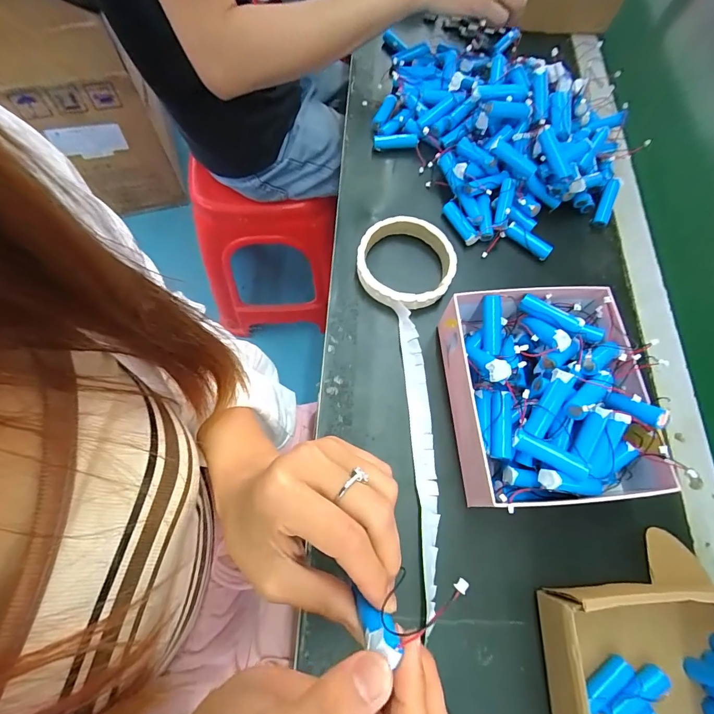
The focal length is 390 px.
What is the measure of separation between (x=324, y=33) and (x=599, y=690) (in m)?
0.635

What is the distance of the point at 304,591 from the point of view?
182mm

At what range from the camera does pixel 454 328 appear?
31.7 cm

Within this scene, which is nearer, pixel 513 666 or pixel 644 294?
pixel 513 666

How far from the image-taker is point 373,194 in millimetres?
432

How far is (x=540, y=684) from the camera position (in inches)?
10.47

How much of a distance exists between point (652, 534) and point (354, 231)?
37.2 cm

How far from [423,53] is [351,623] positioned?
59.2 cm

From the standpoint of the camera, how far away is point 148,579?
176 millimetres

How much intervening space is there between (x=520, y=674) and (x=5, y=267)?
356 millimetres

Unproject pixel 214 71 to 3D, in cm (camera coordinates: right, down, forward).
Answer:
(-16.4, -33.0, 44.9)

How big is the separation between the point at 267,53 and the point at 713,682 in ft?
2.228

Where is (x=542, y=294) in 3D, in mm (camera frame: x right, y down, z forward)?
(156, -52, 327)

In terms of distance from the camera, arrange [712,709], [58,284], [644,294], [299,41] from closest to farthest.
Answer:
[58,284] → [712,709] → [644,294] → [299,41]

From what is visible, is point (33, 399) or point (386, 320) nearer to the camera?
point (33, 399)

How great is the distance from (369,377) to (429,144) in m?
0.291

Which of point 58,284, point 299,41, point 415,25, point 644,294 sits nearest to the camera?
point 58,284

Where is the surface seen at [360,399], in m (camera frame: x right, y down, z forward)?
(0.003, 0.038, 0.344)

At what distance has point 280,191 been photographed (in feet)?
2.439

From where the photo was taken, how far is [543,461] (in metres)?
0.275

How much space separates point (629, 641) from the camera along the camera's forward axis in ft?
0.906

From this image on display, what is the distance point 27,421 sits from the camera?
13.8 centimetres

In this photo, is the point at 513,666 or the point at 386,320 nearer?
the point at 513,666
